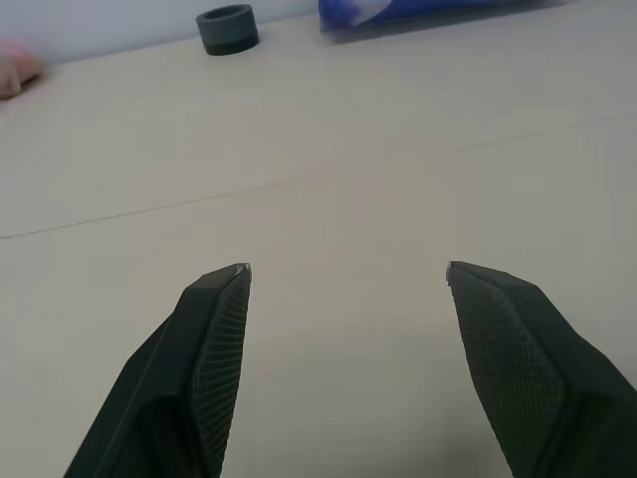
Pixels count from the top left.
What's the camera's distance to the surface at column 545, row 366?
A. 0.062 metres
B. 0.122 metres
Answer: A
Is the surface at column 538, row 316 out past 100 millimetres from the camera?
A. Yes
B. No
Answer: B
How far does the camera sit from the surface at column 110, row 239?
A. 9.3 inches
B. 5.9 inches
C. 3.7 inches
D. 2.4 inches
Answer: A
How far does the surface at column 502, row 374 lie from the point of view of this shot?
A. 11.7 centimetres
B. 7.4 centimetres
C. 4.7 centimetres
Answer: B
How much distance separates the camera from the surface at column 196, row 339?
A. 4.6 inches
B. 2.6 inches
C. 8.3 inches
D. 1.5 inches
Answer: B
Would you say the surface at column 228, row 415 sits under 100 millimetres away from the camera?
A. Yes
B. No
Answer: A
